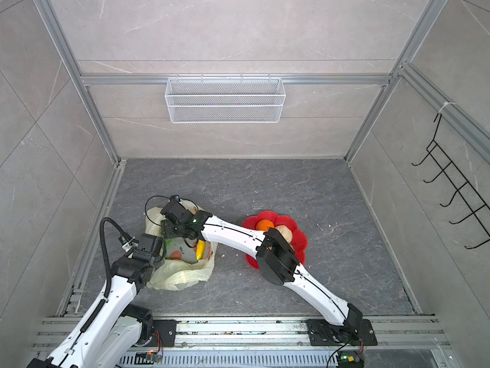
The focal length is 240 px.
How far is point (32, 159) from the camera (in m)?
0.709
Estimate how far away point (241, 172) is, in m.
1.177
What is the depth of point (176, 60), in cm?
88.8
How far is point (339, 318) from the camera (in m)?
0.637
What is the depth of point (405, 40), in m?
0.841
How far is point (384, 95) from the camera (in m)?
0.971
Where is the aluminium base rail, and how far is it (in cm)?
(192, 333), 76.3 cm
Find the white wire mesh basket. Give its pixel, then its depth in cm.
(186, 103), 95.2 cm
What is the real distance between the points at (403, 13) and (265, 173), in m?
0.738
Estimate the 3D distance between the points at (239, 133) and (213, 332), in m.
0.808
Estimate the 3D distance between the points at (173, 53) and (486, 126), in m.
0.939
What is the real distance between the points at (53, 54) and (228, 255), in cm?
92.4
